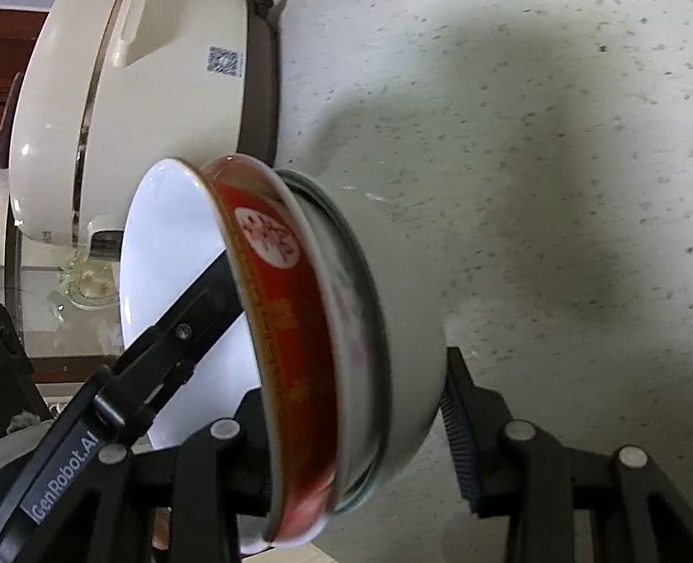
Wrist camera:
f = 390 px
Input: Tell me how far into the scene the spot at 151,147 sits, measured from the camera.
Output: Estimated at 226 millimetres.
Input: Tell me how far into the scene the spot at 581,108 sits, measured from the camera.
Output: Estimated at 123 millimetres.
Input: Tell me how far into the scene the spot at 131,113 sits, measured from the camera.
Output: Estimated at 210 millimetres.
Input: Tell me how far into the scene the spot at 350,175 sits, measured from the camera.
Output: Estimated at 229 millimetres.
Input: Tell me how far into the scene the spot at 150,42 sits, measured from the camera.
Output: Estimated at 209 millimetres.
